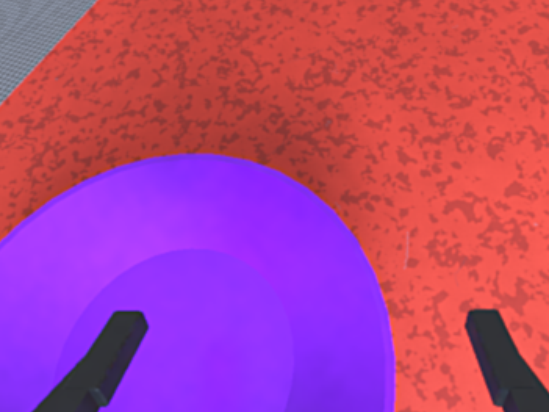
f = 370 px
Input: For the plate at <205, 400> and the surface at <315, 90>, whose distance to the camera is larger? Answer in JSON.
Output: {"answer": "surface at <315, 90>"}
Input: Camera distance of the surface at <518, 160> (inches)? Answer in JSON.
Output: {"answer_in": 6.3}
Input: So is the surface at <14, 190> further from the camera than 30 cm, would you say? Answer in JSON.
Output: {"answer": false}
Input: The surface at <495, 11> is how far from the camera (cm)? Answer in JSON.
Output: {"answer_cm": 20.4}
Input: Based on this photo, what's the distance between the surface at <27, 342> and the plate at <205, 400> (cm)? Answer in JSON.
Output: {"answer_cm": 7.7}
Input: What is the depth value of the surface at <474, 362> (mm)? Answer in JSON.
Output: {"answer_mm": 129}
